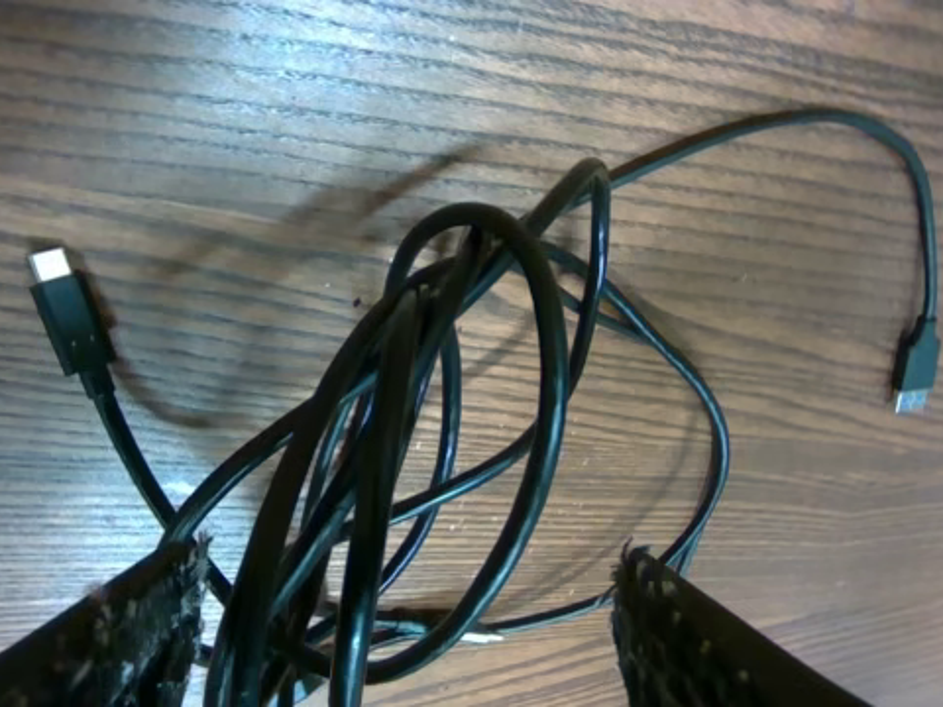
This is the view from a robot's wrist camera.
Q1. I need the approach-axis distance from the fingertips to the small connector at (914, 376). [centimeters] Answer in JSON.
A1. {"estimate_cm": 18.0}

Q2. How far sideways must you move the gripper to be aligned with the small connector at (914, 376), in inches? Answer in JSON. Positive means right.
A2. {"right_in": 8.8}

